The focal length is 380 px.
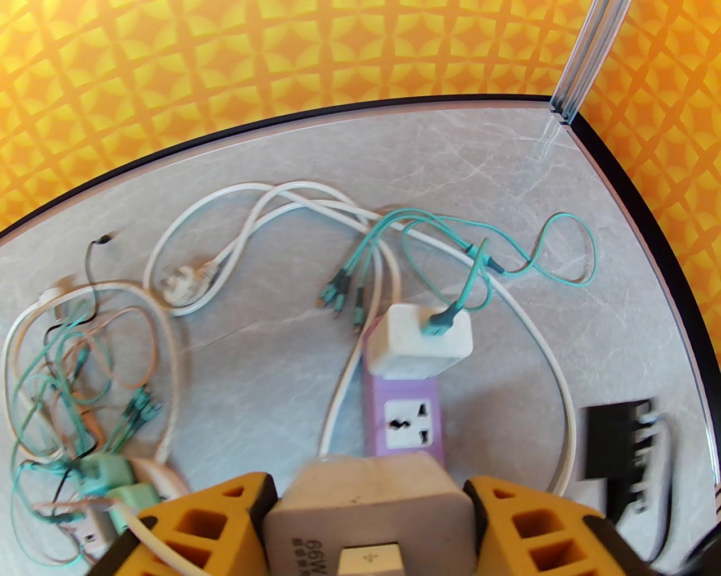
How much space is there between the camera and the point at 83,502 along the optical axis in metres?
0.169

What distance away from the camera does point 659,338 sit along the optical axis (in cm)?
32.0

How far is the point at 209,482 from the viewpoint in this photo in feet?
0.858

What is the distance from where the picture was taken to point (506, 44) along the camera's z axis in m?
0.383

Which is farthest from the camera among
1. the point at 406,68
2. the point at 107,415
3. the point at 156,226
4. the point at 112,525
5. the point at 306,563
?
the point at 406,68

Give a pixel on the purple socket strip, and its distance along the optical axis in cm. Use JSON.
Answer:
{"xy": [402, 419], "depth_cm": 25.4}

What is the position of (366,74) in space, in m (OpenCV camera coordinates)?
(0.008, -0.279, 0.401)

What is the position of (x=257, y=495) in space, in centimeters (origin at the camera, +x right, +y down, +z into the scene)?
(-2.3, 4.4, 7.5)

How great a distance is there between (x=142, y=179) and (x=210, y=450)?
12.66 inches

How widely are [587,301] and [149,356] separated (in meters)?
0.426

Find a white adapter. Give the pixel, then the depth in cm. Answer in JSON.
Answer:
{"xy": [420, 338], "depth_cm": 22.0}

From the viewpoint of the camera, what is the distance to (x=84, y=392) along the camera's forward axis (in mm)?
281

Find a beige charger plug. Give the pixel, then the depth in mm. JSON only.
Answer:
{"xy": [365, 505], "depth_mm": 69}

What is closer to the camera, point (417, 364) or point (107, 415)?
point (417, 364)

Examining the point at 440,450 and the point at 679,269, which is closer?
the point at 440,450

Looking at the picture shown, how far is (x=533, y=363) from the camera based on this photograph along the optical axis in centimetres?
30.8

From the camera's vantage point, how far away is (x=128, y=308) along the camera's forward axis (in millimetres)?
316

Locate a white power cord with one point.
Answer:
[236,253]

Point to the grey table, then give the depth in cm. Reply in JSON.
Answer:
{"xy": [281, 349], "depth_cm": 30.8}

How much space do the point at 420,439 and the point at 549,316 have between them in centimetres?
17.6

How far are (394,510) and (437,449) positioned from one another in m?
0.196

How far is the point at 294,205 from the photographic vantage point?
1.171 ft
